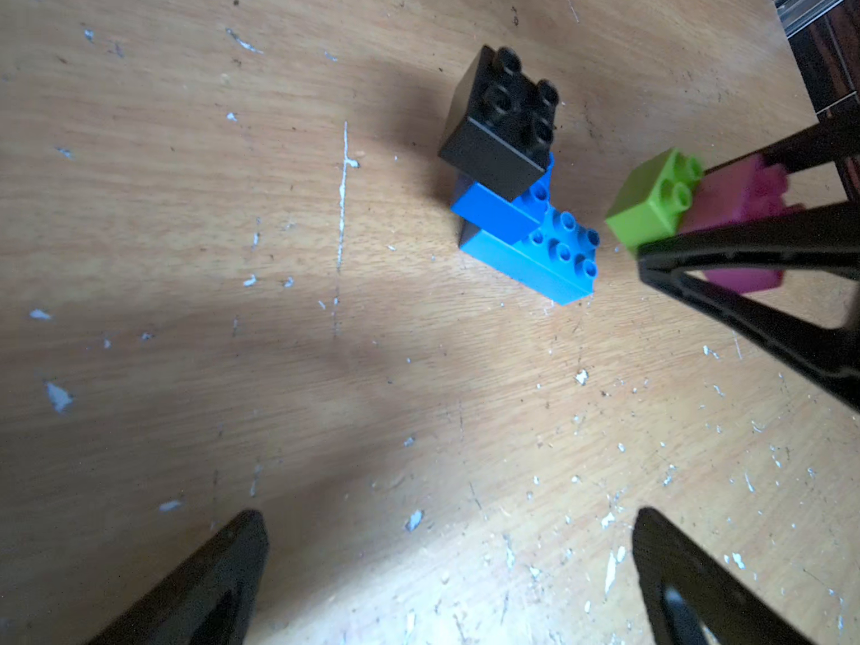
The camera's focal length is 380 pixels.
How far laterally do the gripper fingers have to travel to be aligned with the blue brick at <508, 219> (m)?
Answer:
Looks like 0.026 meters right.
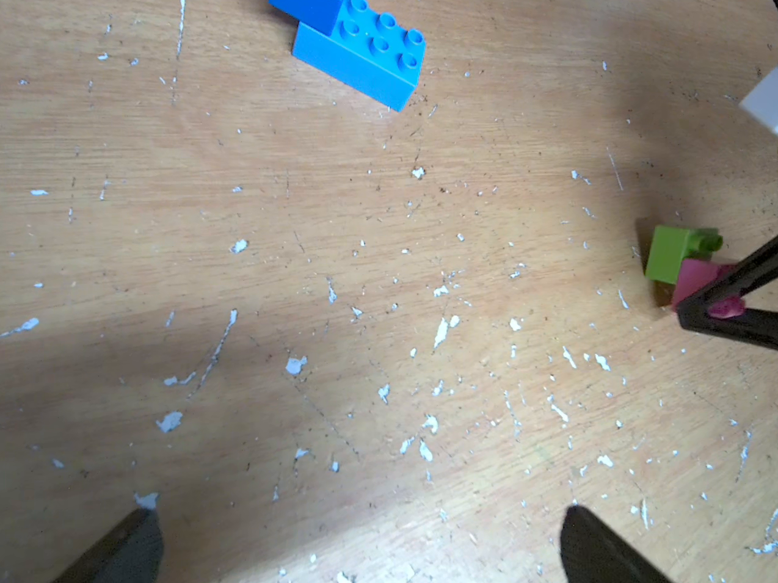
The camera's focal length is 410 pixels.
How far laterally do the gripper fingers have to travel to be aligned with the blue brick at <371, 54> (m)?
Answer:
Looks like 0.011 meters right.
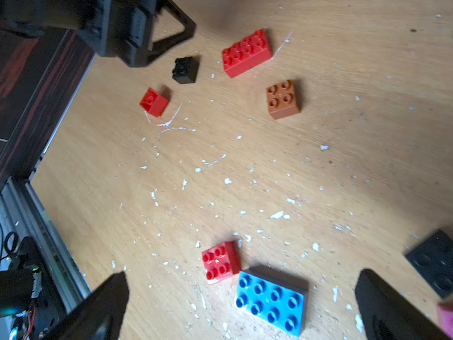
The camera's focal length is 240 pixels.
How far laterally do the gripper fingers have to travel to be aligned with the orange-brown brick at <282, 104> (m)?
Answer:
Looks like 0.049 meters right.
